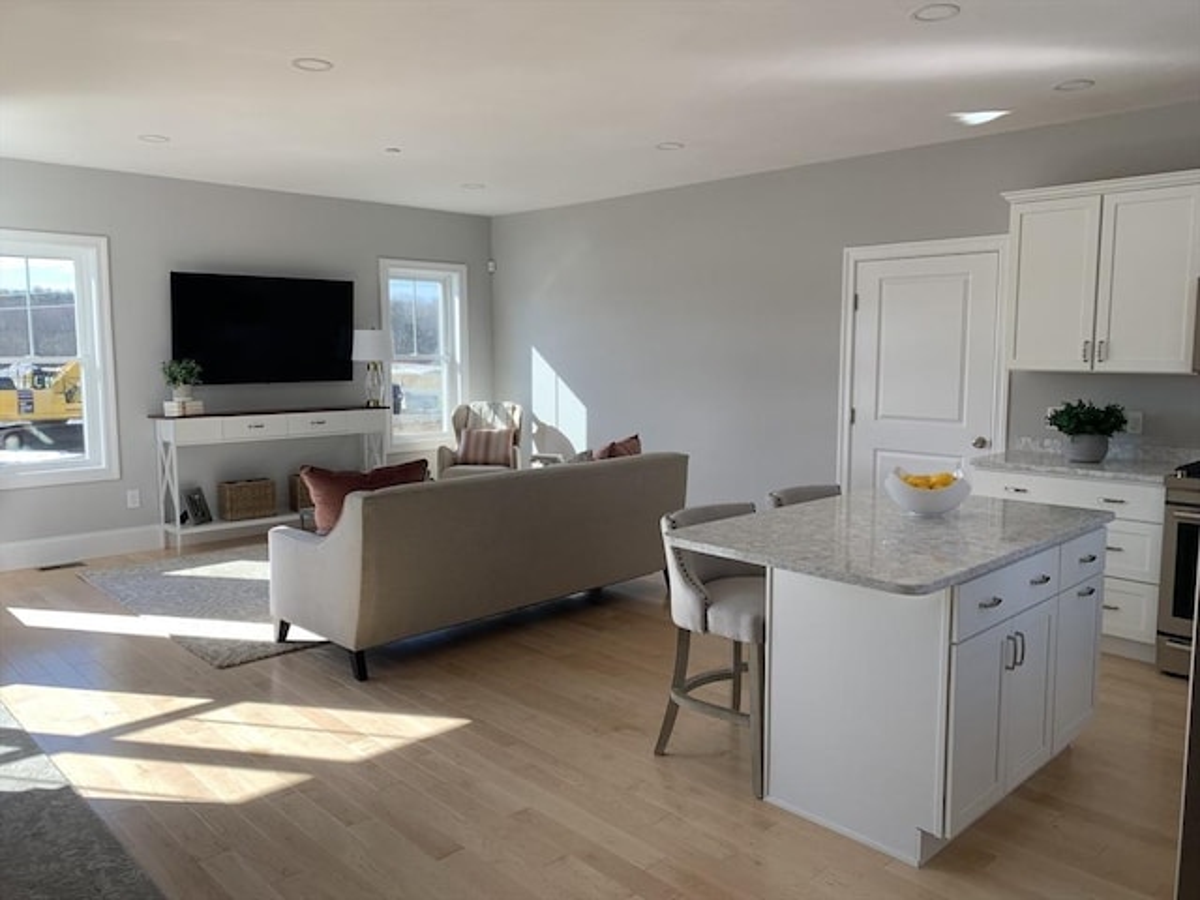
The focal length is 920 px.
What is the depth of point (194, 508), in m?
6.629
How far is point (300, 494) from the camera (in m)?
7.074
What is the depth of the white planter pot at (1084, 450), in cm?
443.4
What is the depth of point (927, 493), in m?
3.033
